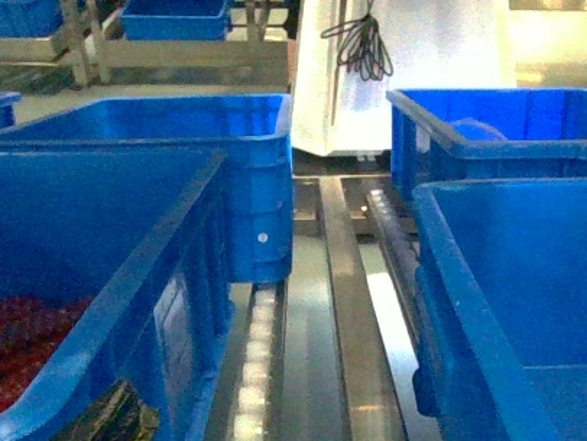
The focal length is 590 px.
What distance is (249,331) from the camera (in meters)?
0.560

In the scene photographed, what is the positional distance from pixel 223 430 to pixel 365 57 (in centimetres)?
96.3

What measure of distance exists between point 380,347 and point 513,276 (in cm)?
12.7

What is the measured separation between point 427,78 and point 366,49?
14.7cm

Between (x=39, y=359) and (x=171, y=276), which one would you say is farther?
(x=39, y=359)

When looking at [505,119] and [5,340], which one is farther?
[505,119]

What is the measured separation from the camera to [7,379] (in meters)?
0.432

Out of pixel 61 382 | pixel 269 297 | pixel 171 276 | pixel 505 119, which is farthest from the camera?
pixel 505 119

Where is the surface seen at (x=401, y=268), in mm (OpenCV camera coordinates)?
(133, 59, 710)

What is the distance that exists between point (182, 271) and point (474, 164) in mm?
315

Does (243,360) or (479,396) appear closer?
(479,396)

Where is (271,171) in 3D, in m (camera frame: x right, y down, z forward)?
(-0.022, -0.050, 0.601)

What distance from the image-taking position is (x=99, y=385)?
0.224 metres

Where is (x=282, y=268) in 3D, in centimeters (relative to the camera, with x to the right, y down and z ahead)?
(-1.1, 5.3, 64.4)

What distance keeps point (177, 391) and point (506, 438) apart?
0.759 ft

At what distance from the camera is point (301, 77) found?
1357 mm

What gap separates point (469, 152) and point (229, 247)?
262mm

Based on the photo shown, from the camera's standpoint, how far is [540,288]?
43.2cm

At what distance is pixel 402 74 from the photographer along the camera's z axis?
4.123ft

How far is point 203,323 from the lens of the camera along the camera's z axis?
0.448 m

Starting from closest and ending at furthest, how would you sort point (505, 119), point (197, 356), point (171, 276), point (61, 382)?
point (61, 382) < point (171, 276) < point (197, 356) < point (505, 119)

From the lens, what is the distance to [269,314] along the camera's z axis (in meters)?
0.594

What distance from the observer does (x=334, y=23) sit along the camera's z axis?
51.06 inches
